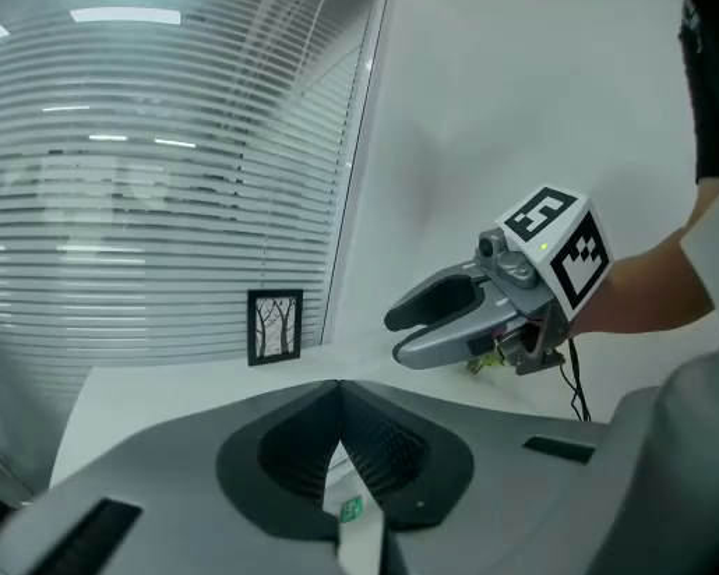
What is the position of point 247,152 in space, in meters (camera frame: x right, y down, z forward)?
(-0.209, -0.255, 0.323)

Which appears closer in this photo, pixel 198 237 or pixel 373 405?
pixel 373 405

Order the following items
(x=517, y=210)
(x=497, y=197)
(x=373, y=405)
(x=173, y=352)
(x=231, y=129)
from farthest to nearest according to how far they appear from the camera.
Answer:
(x=497, y=197), (x=173, y=352), (x=231, y=129), (x=517, y=210), (x=373, y=405)

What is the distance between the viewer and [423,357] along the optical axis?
157mm

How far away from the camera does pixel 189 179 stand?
10.91 inches

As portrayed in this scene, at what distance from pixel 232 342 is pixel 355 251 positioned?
0.361m

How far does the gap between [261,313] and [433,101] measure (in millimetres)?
767

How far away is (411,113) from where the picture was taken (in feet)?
1.548

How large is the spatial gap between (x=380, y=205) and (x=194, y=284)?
0.465 m

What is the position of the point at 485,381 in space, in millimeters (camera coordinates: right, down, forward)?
(329, 248, 489)

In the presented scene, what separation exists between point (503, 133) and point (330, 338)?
0.736 m

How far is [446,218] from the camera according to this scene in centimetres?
59.4

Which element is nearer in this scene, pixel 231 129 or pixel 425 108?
pixel 231 129

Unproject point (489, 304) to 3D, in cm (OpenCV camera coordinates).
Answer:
(10.2, 1.4, 15.3)

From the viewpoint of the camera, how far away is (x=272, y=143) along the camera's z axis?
34.3 cm

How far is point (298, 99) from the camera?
33.3cm

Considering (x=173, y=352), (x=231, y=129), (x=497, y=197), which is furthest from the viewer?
(x=497, y=197)

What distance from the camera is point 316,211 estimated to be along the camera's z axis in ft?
1.496

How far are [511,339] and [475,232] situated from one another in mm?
468

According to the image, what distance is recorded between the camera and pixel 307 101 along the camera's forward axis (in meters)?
0.345

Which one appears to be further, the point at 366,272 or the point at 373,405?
the point at 366,272

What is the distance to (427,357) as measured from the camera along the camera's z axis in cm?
15.6

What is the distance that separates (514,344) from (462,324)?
62 millimetres
